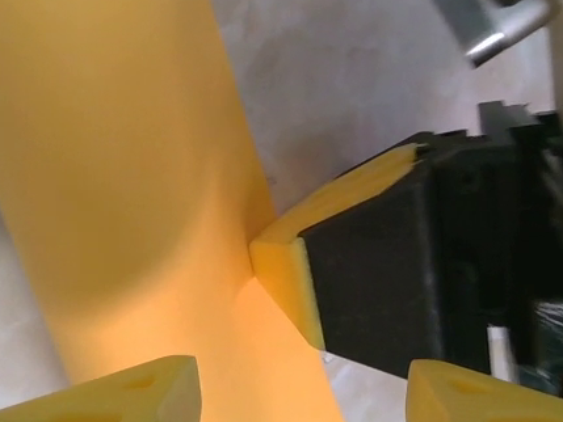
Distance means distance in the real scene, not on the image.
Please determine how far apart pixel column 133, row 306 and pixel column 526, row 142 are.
Somewhere around 111 millimetres.
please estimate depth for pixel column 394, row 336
Roughly 130 millimetres.
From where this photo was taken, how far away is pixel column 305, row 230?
Somewhere near 136 millimetres.
